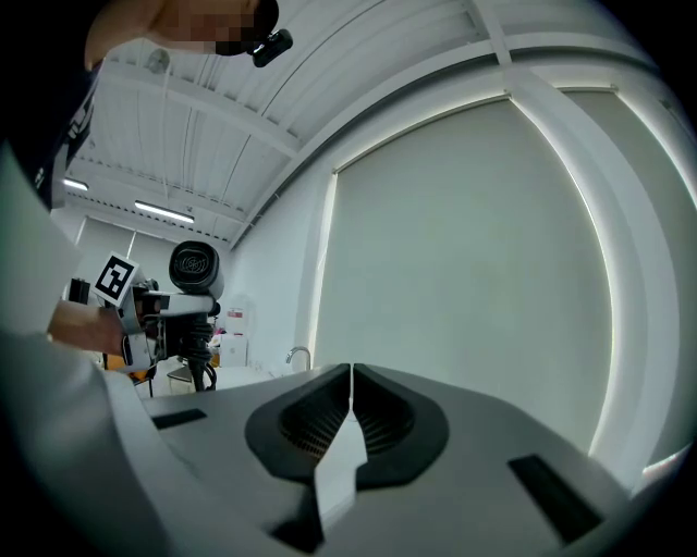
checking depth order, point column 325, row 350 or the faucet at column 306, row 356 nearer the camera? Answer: the faucet at column 306, row 356
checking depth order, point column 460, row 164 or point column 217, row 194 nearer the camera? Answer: point column 460, row 164
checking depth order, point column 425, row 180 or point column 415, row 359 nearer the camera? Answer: point column 415, row 359
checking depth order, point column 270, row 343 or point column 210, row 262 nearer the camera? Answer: point column 210, row 262
